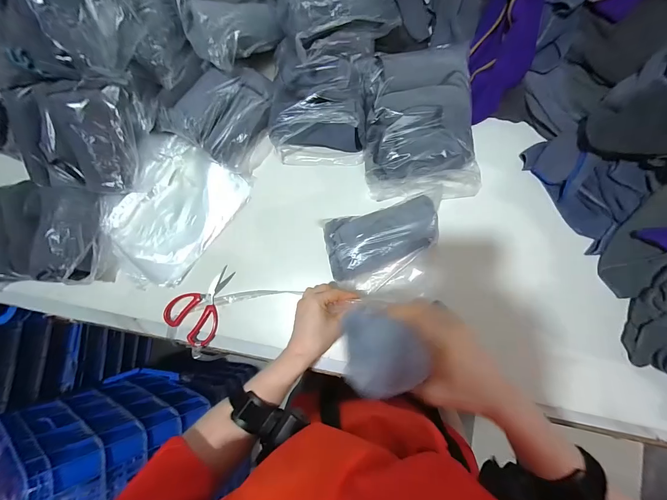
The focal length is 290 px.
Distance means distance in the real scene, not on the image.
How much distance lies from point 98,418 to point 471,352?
0.849 m

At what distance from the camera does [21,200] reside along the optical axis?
49.9 cm

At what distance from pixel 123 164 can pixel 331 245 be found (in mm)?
381

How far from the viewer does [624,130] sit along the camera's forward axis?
39.5 cm

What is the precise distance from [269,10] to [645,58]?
571mm

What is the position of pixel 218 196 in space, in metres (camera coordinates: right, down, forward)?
(-0.211, -0.099, 0.540)

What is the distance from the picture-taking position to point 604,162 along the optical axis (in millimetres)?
446

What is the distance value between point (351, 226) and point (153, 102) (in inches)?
15.56

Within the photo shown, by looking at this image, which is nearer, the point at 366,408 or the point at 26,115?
the point at 366,408

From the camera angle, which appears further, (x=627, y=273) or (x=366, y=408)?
(x=627, y=273)

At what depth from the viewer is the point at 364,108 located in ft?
1.606

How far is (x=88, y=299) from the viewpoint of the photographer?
0.523m

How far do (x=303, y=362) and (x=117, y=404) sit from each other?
0.727 metres

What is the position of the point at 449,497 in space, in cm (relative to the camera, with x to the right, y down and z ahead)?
(9.6, 20.5, 24.3)

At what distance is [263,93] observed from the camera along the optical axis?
1.677 feet

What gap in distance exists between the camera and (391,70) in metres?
0.459

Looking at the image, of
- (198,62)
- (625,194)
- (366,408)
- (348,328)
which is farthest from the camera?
(198,62)

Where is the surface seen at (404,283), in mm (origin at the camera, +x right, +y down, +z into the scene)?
(114, 54, 473)

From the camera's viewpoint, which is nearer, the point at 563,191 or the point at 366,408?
the point at 366,408

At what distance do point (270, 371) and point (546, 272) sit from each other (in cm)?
46.4

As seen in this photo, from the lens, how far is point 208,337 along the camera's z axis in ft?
1.693

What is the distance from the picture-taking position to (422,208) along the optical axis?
44.6 cm

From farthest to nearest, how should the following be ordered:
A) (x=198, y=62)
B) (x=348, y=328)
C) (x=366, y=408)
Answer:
(x=198, y=62), (x=366, y=408), (x=348, y=328)
